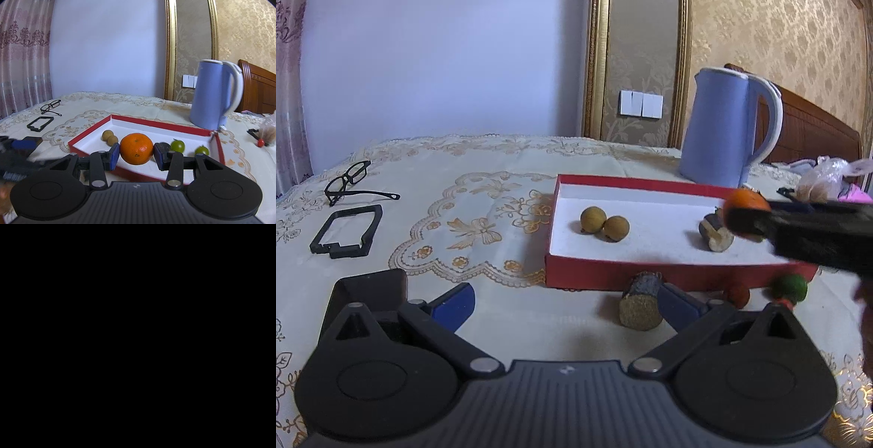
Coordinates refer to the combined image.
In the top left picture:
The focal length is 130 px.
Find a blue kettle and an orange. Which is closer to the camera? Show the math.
Blue kettle: pixel (214, 96), depth ≈ 35.4 cm
Orange: pixel (136, 148), depth ≈ 12.5 cm
Comparison: 12.5 < 35.4
Closer: orange
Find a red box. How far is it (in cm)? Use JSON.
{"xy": [90, 129], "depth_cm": 32.1}
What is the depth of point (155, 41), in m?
0.903
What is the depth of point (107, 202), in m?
0.044
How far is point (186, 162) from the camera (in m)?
0.085
